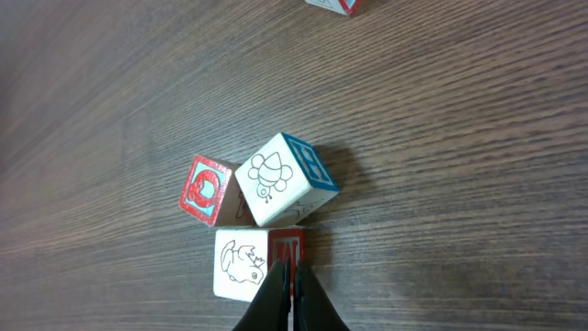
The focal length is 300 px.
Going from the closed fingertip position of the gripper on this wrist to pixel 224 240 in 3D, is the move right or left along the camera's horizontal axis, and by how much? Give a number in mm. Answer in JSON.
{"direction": "left", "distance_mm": 30}

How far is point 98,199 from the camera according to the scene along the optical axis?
26.0 centimetres

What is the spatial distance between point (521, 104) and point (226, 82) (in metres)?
0.158

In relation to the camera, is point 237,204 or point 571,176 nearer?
point 571,176

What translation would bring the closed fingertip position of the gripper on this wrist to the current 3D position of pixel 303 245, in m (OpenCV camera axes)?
(0.006, 0.005, 0.052)

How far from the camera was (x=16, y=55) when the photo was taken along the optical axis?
1.511 feet

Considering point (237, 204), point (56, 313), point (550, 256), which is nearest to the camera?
point (550, 256)

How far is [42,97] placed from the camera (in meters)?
0.375

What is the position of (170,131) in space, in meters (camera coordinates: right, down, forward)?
(-0.089, -0.025, 0.220)

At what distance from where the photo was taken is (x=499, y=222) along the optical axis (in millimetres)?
107

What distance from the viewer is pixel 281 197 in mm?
122

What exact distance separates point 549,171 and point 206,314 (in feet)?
0.587

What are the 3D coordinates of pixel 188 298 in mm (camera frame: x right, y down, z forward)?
(-63, 83, 184)

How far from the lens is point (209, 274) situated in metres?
0.178

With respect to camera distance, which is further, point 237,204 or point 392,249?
point 237,204

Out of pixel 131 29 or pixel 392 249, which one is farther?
pixel 131 29

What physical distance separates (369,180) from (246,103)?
91 millimetres

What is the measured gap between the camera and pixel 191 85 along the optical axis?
21.5 centimetres

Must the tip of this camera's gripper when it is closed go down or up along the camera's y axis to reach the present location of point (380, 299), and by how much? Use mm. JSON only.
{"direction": "down", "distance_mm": 22}

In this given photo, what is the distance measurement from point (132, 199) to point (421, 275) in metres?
0.211

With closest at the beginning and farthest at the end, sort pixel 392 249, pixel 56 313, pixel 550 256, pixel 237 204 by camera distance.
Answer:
pixel 550 256 → pixel 392 249 → pixel 237 204 → pixel 56 313

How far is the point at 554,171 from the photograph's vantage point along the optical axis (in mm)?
101

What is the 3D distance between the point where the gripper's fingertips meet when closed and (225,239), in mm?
49

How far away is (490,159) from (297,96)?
0.096 m

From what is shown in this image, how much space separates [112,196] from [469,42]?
0.882 ft

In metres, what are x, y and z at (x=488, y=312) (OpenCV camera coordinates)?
(0.070, 0.052, 0.105)

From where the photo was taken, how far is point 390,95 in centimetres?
13.7
